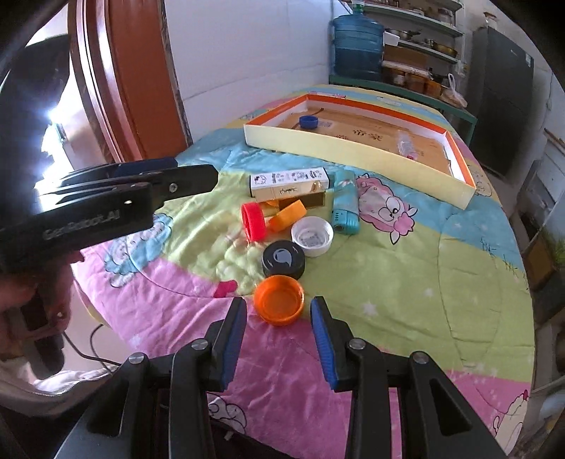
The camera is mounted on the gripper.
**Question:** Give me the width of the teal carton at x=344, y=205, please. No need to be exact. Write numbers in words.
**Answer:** Twenty-three millimetres.

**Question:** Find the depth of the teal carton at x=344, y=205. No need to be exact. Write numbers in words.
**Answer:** One hundred seventy-six millimetres.

